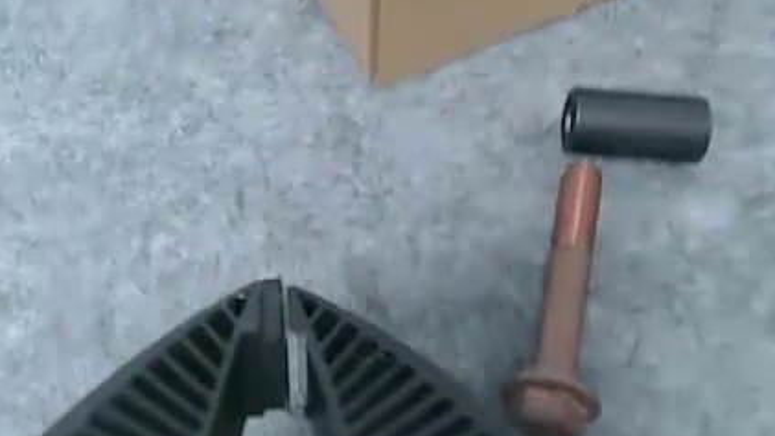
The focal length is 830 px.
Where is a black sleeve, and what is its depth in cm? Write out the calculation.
Location: (636, 124)
Opposite edges: (634, 158), (640, 90)
Span in pixels = √((640 − 634)² + (158 − 90)²) = 68 px
Actual span ≈ 1.8 cm
Depth = focal length × actual span / span in pixels = 830 × 1.8 / 68 = 22.0 cm
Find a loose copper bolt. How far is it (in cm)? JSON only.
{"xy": [562, 300], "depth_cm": 19.0}
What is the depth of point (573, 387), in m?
0.172
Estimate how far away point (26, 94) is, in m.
0.240
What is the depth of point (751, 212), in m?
0.214
